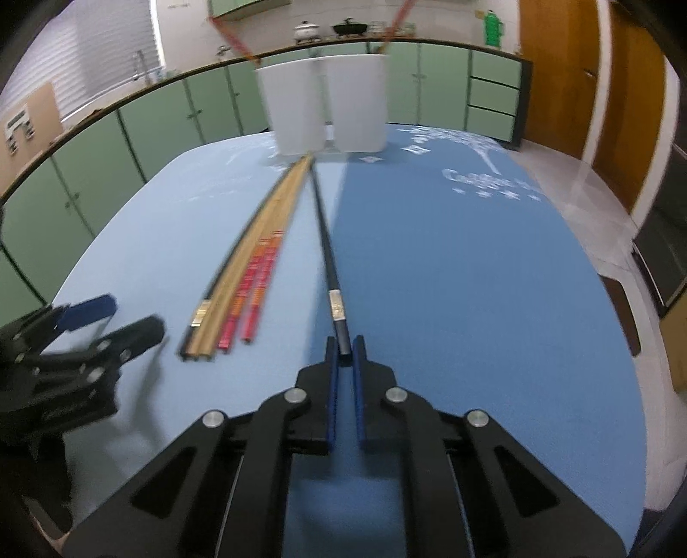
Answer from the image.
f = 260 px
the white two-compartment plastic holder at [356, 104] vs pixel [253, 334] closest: pixel [253, 334]
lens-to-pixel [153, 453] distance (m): 0.09
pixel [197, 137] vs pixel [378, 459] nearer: pixel [378, 459]
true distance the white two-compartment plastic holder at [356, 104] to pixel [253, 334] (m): 0.26
